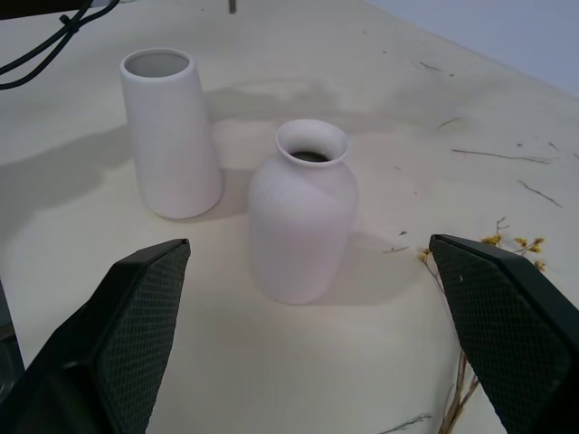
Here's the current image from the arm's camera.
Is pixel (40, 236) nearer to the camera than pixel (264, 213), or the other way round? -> pixel (264, 213)
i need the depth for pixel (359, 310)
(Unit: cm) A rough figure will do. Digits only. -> 30
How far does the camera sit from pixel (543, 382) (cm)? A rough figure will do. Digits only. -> 6
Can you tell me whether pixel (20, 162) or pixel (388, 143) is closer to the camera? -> pixel (20, 162)
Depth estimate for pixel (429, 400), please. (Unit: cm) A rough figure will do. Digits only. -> 25
